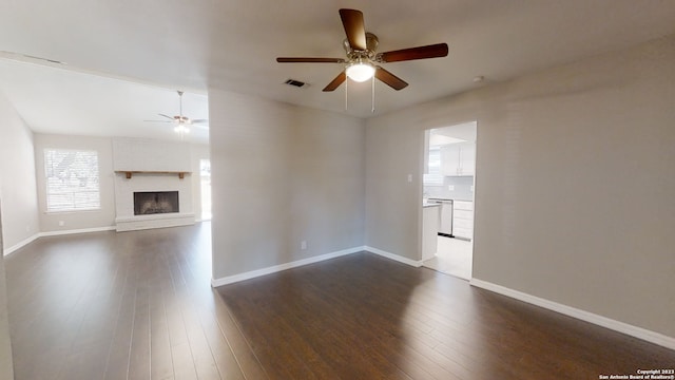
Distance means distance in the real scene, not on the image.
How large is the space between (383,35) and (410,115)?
207 centimetres

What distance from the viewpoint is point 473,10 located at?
1.70 m

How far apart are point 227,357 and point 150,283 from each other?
2.12 m

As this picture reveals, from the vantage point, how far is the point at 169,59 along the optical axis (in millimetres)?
2355

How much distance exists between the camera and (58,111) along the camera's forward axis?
16.3 feet

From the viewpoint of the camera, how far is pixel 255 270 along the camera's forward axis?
137 inches

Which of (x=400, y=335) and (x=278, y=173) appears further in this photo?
(x=278, y=173)

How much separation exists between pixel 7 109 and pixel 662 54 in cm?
947

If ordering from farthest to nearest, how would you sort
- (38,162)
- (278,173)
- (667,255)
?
1. (38,162)
2. (278,173)
3. (667,255)

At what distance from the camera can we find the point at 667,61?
2.00 meters

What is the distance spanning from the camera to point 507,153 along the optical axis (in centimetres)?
288

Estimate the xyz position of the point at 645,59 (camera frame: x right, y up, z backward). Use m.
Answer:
(2.68, 1.13, -2.09)

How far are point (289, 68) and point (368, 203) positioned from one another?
2.86m

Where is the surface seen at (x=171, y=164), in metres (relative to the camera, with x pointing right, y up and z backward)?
(-5.02, 0.78, -7.29)

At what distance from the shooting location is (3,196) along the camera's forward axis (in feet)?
14.5

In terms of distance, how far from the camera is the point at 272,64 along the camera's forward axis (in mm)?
2496

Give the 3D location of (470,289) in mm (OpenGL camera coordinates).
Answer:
(1697, -1268, -3066)

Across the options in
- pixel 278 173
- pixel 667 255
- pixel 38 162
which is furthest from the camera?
pixel 38 162

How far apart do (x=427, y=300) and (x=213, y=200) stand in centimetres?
291

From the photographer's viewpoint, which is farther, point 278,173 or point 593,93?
point 278,173

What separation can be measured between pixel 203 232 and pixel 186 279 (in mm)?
3382

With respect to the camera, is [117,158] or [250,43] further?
[117,158]

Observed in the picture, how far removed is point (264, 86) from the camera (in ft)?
9.93
